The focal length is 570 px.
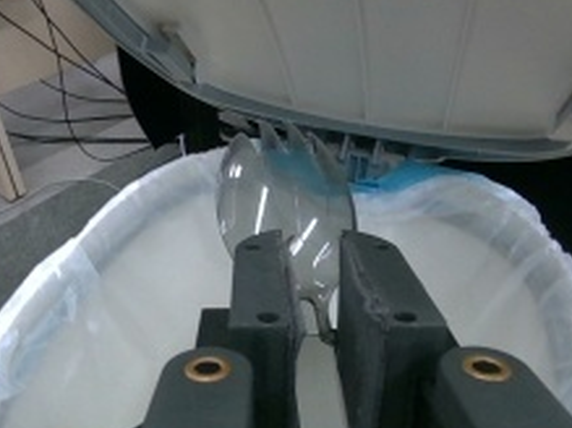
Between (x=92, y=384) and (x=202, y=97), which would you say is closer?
(x=92, y=384)

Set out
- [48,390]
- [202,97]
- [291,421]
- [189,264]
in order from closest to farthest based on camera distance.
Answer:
[291,421], [48,390], [202,97], [189,264]

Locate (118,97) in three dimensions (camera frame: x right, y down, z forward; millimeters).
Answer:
(-614, -425, 2077)

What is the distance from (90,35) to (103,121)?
40.6 cm

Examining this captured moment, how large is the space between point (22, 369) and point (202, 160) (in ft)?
0.409

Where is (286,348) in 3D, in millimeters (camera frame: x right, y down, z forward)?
(0, 19, 78)

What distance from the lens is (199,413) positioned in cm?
6.1

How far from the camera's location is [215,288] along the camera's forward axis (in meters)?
0.290

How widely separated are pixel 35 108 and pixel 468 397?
2.170 m

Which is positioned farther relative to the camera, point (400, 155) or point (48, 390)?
point (400, 155)

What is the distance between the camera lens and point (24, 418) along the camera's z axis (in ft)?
0.571

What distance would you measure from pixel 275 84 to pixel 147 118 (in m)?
1.342

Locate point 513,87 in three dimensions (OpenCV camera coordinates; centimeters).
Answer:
(7.8, -4.3, 19.9)

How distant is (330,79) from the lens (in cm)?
22.8

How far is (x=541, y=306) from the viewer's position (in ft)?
0.687

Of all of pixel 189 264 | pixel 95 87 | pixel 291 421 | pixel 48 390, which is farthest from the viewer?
pixel 95 87

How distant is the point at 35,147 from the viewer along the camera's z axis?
186.8 cm

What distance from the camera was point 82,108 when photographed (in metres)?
2.013

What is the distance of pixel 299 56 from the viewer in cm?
21.8

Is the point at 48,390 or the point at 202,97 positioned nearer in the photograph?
the point at 48,390

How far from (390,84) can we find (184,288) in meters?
0.139

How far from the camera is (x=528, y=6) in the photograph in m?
0.163

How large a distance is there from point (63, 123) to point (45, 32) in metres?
0.478
